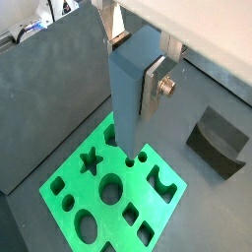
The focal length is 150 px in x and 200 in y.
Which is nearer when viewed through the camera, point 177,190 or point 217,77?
point 177,190

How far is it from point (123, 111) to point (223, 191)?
1.189 feet

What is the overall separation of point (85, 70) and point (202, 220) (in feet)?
1.376

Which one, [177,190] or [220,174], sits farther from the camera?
[220,174]

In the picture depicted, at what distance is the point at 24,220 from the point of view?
13.65 inches

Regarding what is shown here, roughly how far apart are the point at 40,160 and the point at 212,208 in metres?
0.434

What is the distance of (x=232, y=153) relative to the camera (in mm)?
403

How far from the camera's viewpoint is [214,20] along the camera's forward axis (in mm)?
60

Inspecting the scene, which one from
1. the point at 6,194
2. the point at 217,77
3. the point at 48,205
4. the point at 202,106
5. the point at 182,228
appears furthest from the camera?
the point at 217,77

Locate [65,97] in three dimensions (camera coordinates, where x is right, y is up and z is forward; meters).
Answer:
(-0.159, 0.062, 0.424)

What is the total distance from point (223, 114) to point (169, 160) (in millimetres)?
219

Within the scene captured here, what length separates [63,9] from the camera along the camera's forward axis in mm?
528

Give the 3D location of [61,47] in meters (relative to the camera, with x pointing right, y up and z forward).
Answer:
(-0.164, 0.158, 0.407)

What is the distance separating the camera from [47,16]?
1.826 ft

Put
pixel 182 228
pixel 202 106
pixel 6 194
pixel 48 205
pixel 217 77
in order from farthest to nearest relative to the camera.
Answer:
pixel 217 77 → pixel 202 106 → pixel 6 194 → pixel 182 228 → pixel 48 205

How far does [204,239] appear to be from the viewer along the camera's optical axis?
0.332 metres

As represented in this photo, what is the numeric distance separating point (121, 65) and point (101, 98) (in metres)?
0.377

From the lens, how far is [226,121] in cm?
41.9

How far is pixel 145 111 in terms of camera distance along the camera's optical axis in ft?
0.428

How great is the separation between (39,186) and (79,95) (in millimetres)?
206

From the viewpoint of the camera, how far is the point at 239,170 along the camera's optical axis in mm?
398

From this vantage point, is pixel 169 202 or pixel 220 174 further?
pixel 220 174

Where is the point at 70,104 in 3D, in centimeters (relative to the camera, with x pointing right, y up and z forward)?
(-14.8, 4.7, 43.3)
